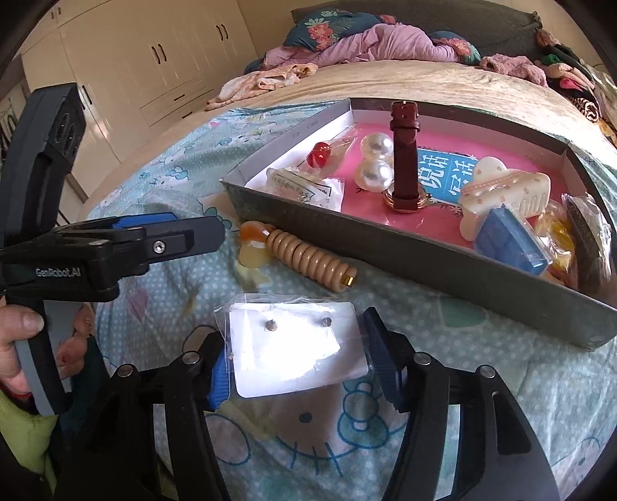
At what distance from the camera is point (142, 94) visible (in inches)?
50.90

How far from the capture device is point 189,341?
134 millimetres

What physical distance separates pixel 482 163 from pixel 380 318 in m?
0.12

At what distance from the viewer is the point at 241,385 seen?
0.278 ft

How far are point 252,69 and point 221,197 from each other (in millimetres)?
1348

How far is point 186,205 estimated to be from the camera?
233 millimetres

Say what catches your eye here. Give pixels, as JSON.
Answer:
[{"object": "clear plastic earring packet", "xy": [297, 347]}]

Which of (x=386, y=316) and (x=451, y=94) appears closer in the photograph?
(x=386, y=316)

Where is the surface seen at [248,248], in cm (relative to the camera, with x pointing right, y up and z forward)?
(-3.8, 0.3, 15.3)

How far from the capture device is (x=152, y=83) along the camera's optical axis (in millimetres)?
1313

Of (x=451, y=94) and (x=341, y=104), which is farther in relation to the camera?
(x=451, y=94)

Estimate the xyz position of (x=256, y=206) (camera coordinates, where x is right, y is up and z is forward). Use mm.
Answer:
(-34, 32, 159)

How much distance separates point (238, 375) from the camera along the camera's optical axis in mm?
86

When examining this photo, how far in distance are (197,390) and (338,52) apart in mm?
1533

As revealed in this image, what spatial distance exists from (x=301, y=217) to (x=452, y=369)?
11.0cm

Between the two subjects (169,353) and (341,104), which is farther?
(341,104)

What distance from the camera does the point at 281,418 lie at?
9.5cm

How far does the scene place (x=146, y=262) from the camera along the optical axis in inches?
3.17
